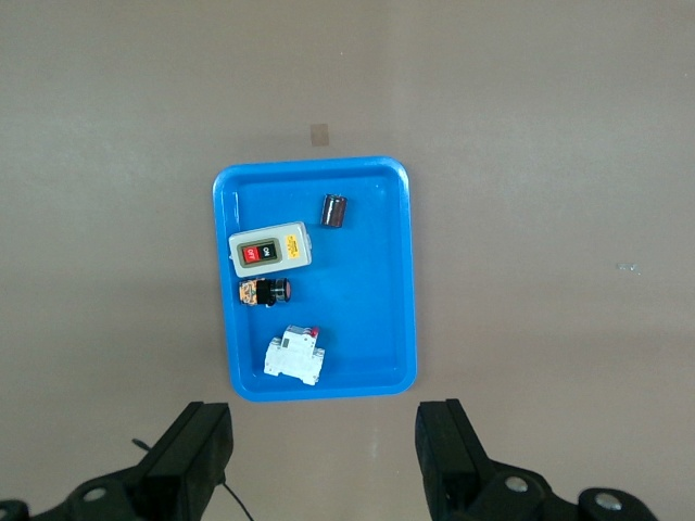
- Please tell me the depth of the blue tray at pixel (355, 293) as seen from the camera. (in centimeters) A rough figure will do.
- 61 centimeters
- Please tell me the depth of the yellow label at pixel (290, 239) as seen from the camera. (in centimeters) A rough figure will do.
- 55 centimeters
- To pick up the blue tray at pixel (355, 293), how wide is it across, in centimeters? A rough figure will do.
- 26 centimeters
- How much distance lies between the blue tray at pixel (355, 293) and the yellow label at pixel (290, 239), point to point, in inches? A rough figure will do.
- 5 inches
